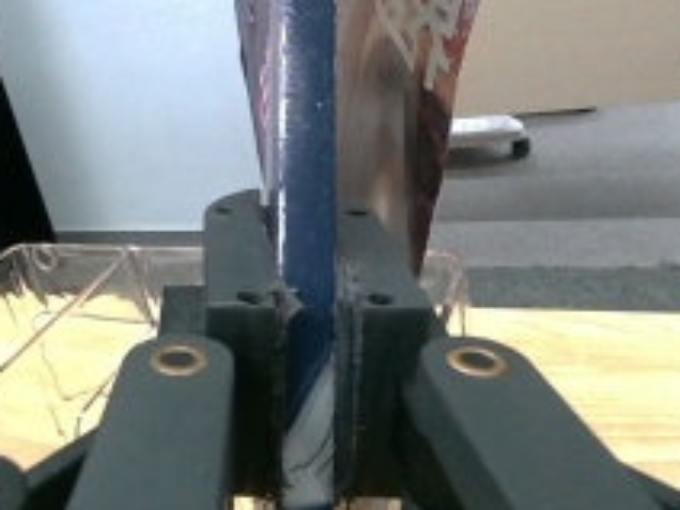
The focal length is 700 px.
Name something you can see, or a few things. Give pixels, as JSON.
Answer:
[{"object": "rack", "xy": [11, 338]}]

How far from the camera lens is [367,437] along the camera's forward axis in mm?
83

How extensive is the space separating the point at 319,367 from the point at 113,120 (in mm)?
1748

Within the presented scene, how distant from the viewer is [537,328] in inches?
17.92

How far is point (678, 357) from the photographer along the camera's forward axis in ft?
1.37

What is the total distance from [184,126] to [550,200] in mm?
902

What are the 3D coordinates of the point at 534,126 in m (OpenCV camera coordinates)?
(0.559, -0.382, 2.148)

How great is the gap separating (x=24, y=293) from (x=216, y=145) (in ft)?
4.47

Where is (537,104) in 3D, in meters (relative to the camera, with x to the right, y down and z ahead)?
(0.392, -0.309, 1.478)

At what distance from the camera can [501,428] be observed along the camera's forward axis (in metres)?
0.07

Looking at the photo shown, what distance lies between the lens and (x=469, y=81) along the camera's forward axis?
1.48m

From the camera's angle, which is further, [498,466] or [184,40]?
[184,40]

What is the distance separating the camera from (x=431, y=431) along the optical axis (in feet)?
0.24

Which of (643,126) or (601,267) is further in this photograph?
(643,126)

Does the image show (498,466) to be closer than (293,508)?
Yes

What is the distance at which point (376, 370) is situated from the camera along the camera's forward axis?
8.1 centimetres

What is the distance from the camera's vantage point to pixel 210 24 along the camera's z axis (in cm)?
151.1

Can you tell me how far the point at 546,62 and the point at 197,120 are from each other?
78.0 centimetres
